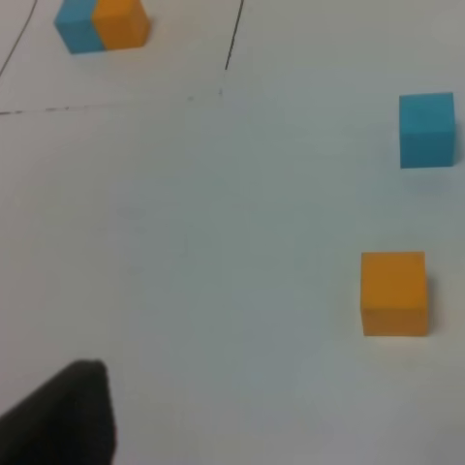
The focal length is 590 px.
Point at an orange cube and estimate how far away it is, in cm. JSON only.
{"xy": [120, 21], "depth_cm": 57.7}
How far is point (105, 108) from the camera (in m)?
0.547
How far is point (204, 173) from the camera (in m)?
0.483
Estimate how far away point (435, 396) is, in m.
0.350
